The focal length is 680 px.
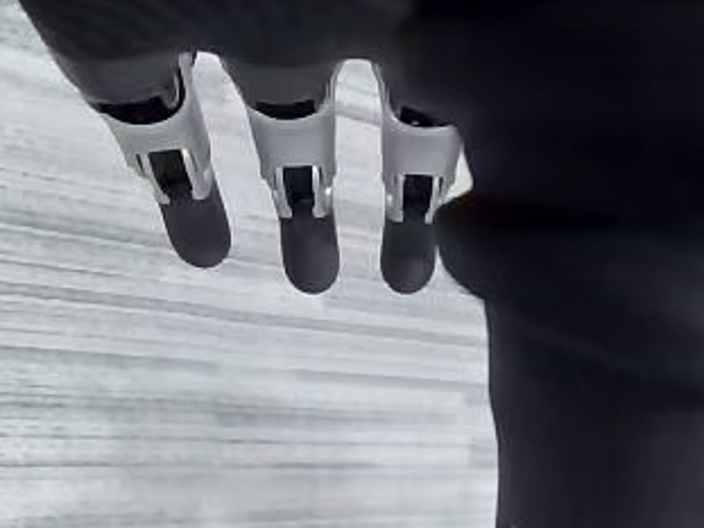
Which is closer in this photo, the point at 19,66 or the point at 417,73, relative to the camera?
the point at 417,73

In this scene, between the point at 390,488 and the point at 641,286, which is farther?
the point at 390,488

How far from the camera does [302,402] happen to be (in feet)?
2.11

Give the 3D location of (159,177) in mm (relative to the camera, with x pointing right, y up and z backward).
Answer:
(-42, 18, -164)

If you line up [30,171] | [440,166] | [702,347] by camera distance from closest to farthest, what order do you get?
[702,347] → [440,166] → [30,171]

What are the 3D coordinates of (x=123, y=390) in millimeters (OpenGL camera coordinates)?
(-190, -108, -588)

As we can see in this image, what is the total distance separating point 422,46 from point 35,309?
23.06 inches

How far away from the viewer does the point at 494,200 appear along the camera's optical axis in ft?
0.21

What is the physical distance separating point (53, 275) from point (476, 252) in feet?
1.94

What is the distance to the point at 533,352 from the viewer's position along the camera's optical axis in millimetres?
64

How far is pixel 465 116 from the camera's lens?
63 mm

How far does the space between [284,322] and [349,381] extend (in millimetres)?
86

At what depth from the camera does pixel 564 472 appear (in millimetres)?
65

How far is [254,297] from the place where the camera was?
2.158ft

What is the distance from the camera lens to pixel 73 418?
0.57 m

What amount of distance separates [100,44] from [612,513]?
85 millimetres

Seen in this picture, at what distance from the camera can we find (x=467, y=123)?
0.06m

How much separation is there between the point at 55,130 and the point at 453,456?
0.47 meters

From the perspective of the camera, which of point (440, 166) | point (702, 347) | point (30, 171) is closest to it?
point (702, 347)

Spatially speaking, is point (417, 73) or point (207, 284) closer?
point (417, 73)

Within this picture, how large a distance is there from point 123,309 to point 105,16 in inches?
21.62

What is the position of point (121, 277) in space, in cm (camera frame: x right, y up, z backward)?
(-19.5, -1.5, -61.8)

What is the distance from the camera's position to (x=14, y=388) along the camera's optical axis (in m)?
0.56
